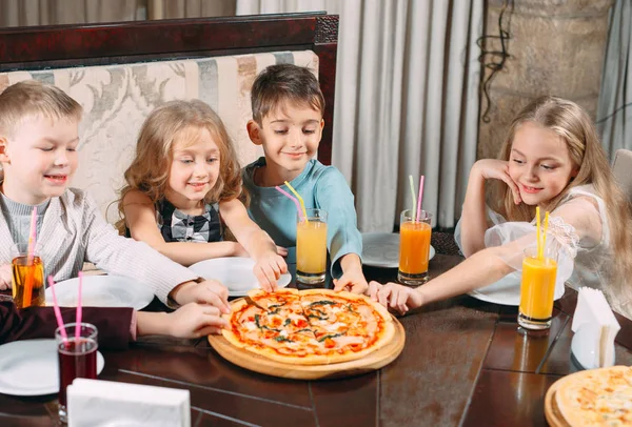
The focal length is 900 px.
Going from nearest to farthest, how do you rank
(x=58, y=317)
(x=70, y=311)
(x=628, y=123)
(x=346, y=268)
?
(x=58, y=317) → (x=70, y=311) → (x=346, y=268) → (x=628, y=123)

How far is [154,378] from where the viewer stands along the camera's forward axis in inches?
59.9

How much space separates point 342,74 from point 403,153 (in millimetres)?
486

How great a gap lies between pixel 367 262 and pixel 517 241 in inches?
13.7

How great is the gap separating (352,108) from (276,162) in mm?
1540

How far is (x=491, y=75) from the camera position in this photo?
382cm

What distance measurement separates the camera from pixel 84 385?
1.30 meters

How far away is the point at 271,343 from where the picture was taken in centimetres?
162

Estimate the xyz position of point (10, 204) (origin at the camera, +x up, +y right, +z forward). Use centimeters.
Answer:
(2, -66, 193)

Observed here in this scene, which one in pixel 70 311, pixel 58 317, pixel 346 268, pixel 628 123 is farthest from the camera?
pixel 628 123

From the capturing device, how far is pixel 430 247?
6.97 feet

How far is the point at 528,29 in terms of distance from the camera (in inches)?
142

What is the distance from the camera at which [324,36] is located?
253 centimetres

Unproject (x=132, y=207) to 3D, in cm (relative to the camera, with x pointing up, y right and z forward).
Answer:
(1, -44, 217)

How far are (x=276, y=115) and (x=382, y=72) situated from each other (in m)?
1.64

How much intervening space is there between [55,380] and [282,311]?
47 cm

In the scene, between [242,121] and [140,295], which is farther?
[242,121]

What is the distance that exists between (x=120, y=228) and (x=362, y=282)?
627mm

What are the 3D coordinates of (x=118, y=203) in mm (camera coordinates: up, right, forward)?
(24, -483, 2189)

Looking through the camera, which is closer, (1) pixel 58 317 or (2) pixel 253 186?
(1) pixel 58 317

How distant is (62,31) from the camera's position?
2168 mm

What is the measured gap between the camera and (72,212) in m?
2.02

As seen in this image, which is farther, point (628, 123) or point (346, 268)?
point (628, 123)
